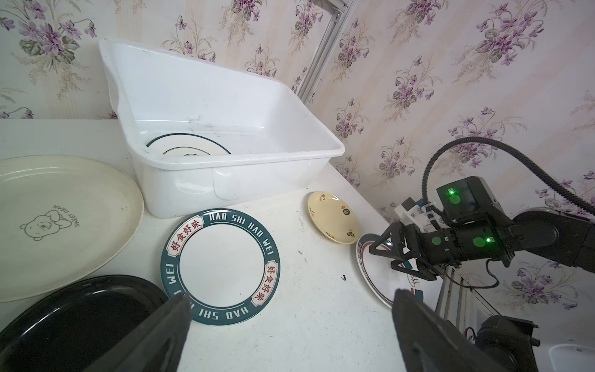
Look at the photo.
**Question:** Rotate the picture 90 degrees anticlockwise: which edge, top or bottom, is the plastic bin at pixel 180,183 now closer to?
**Answer:** bottom

**Question:** Which side of the black plate at pixel 73,318 would you tap to send it toward the middle of the picture, right or left?
**Answer:** left

